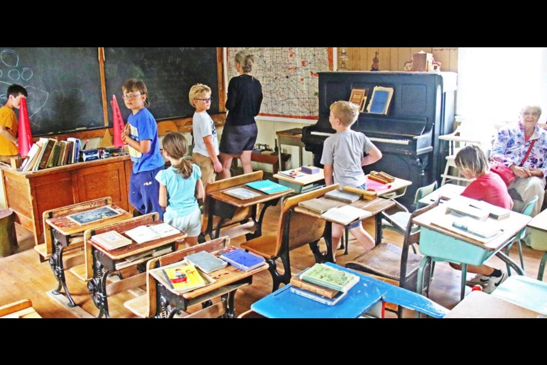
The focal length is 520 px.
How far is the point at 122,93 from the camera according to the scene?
6.01 metres

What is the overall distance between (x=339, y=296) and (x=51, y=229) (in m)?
2.24

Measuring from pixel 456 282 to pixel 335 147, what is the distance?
1375 mm

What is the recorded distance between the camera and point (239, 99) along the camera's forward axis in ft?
17.3

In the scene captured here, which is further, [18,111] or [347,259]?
[18,111]

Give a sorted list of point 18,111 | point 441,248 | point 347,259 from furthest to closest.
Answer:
point 18,111 → point 347,259 → point 441,248

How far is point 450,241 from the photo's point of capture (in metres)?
2.94

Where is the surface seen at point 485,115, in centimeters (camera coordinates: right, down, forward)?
(225, -71, 555)

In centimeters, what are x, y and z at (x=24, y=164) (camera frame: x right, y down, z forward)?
(-230, -17, 482)

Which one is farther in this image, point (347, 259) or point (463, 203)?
point (347, 259)

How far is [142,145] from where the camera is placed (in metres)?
4.00

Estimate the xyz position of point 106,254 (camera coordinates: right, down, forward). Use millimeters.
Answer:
(-948, 405, 2947)

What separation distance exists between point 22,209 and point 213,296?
3149 mm

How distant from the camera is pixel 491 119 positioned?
5.53 meters

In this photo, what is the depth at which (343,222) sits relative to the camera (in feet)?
10.1

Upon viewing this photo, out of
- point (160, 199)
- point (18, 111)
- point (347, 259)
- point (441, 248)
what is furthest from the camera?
point (18, 111)

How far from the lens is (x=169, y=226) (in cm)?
328

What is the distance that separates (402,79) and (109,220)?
353 centimetres

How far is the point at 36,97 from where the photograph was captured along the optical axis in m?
5.35

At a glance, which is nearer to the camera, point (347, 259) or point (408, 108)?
point (347, 259)

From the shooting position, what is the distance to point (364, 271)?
3326 mm

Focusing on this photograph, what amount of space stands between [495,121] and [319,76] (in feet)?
6.76

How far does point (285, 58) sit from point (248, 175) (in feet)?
10.4
